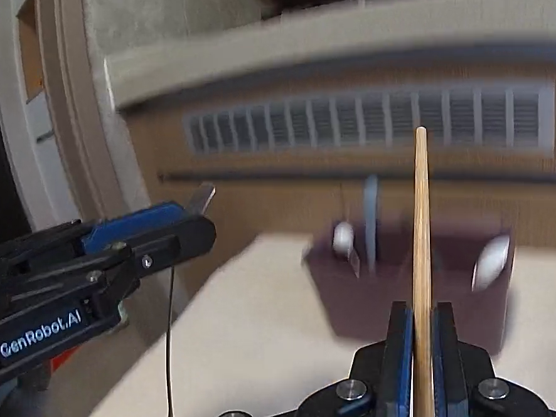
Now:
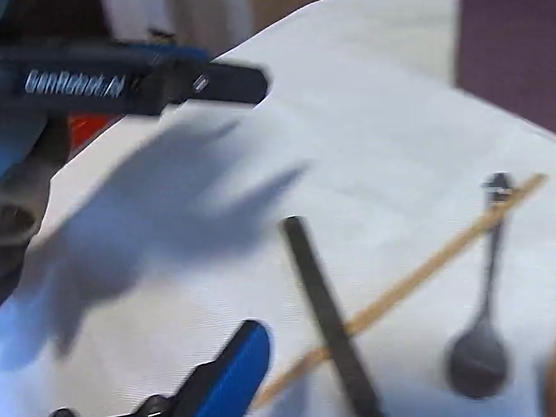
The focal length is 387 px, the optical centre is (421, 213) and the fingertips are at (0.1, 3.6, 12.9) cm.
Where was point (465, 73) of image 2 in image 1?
[338, 330]
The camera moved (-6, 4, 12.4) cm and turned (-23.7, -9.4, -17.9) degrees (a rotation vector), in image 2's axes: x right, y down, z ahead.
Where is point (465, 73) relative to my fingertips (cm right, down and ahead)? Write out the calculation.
In image 1: (338, 330)
Lens distortion: too large to triangulate
Estimated depth: about 26.8 cm
Right of the camera: about 3.2 cm
Down from the camera: about -10.2 cm
From the fingertips = (right, down, depth) - fingertips = (3.2, -10.2, 26.8) - (0.1, 3.6, 12.9) = (3.1, -13.8, 13.9) cm
Between the fingers? no
